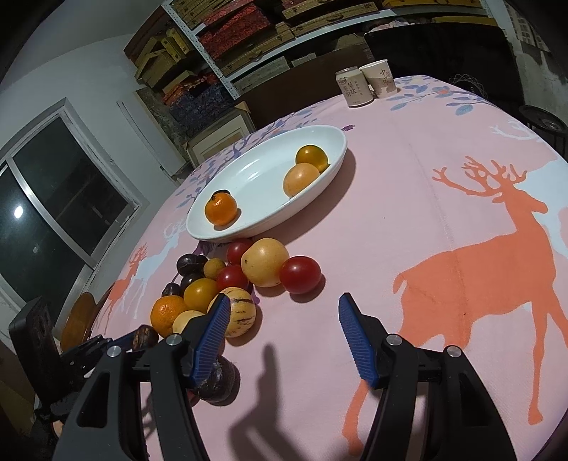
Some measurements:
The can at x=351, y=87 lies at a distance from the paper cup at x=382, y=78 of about 74 mm.
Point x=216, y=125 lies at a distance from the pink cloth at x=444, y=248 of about 1602 mm.
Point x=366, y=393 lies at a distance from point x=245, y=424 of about 85 mm.
